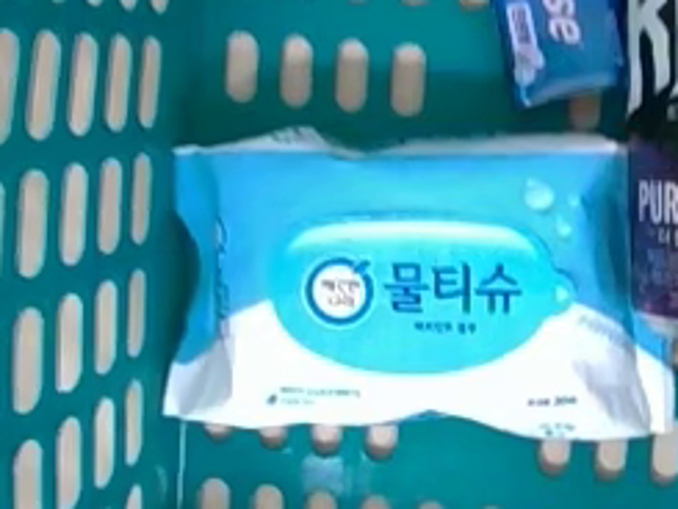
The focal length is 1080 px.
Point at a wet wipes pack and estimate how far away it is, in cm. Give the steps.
Location: (419, 280)
Opposite edges: (419, 417), (422, 146)
Size in the image = √((422 − 419)² + (417 − 146)²) = 271 px
Actual size ≈ 7.5 cm
Depth = focal length × actual size / size in the image = 1080 × 7.5 / 271 = 29.9 cm
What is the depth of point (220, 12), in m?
0.346
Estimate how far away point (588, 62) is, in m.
0.312
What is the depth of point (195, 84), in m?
0.343
